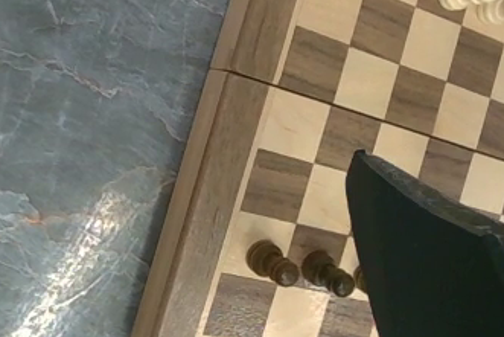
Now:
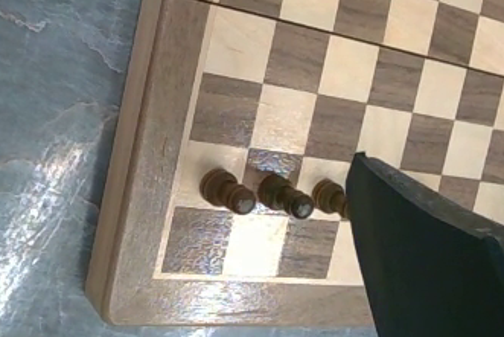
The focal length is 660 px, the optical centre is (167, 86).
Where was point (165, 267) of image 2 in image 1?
[206, 330]
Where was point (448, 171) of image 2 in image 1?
hidden
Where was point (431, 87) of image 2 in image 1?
[479, 180]
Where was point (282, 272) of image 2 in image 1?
out of view
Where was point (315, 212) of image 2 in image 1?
[356, 292]
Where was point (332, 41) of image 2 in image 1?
[383, 129]
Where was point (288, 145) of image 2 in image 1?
[334, 224]
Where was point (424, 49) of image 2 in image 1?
[473, 143]
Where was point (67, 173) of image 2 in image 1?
[124, 230]
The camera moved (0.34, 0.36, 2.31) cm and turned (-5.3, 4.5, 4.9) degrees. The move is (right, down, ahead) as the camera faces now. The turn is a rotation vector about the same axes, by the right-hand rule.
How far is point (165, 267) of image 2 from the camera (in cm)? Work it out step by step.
Same point in image 1: (206, 330)
Lens distortion: small
Corrected for the turn = (206, 330) rotated by (5.3, -4.5, -4.9) degrees = (171, 260)
Disparity in y = 260 - 267 = -7 px, too small to triangulate
Depth by eye ≈ 28.7 cm
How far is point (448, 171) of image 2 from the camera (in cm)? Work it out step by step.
Same point in image 1: hidden, so can't triangulate
Depth by eye ≈ 34.9 cm
